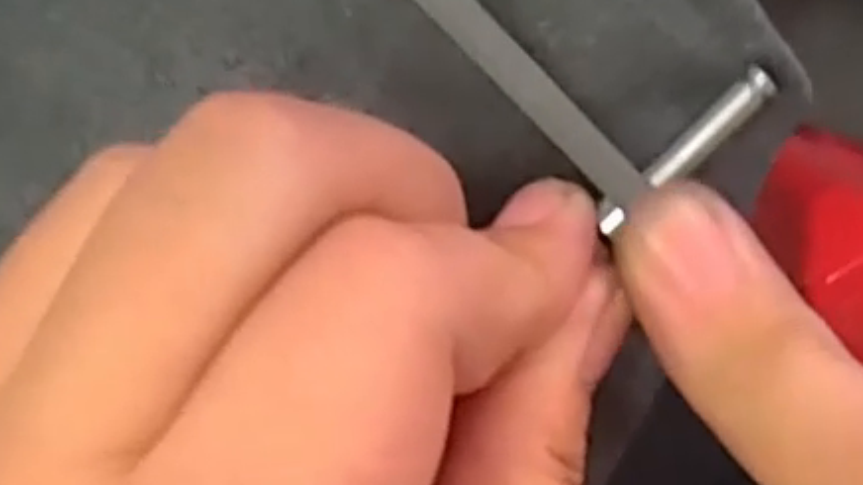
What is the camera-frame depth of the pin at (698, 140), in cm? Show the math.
Edge pixels: (600, 232), (770, 76)
Actual span parallel to the image plane ≈ 2.8 cm
Span in the image = √((770 - 600)² + (232 - 76)²) = 231 px
Focal length ≈ 1140 px
Distance = focal length × actual span / span in the image = 1140 × 2.8 / 231 = 13.8 cm
